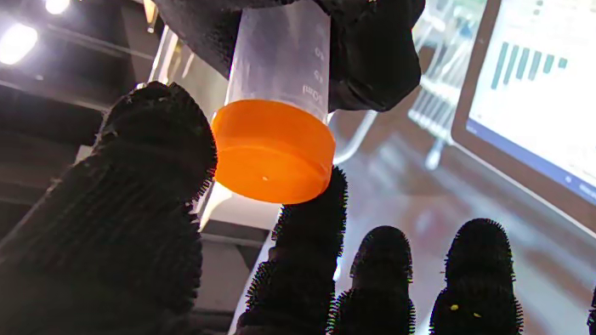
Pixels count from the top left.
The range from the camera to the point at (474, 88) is 80.0cm.
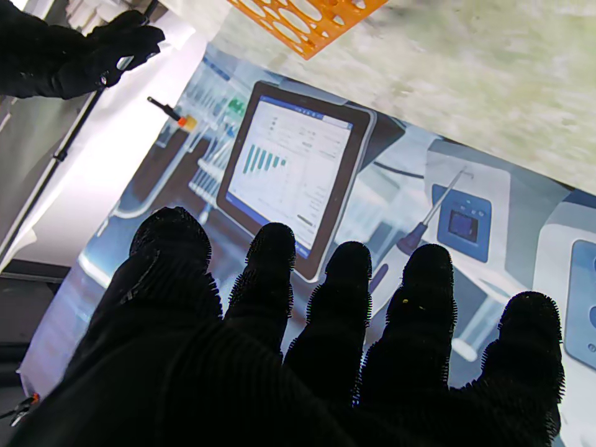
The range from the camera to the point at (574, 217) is 48.5cm.
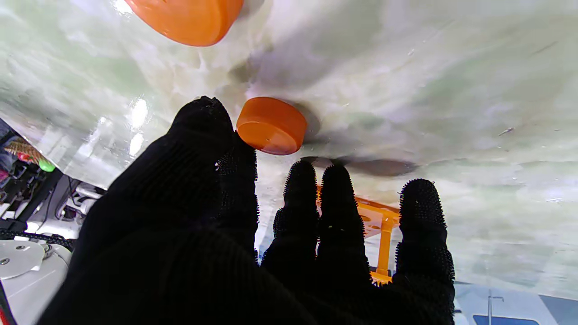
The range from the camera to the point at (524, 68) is 7.1cm.
